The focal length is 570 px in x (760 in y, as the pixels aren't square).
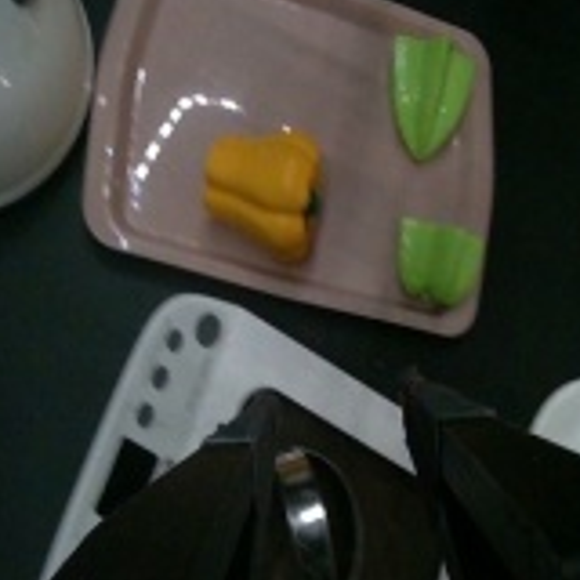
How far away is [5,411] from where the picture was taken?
0.316 meters

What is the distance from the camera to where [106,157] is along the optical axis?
0.337 meters

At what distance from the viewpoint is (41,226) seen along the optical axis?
336 millimetres

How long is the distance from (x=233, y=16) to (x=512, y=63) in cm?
19.7

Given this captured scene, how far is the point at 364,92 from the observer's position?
0.376 metres

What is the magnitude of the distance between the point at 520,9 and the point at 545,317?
0.175 meters

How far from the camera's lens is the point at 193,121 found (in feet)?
1.183

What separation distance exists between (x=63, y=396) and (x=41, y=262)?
0.059 metres

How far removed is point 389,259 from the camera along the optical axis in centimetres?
35.3

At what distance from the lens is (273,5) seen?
14.99 inches

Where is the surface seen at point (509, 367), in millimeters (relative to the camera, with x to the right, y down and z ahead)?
(140, 37, 351)

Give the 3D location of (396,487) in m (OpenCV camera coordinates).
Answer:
(0.062, 0.085, 0.320)

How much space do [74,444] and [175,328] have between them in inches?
2.83

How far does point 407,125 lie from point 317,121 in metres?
0.059

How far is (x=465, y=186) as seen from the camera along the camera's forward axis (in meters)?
0.369

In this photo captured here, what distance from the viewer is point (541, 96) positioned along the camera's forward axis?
0.396 metres

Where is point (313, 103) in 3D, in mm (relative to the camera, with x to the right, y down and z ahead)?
(16, -90, 372)

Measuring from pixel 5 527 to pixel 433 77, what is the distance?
0.319m
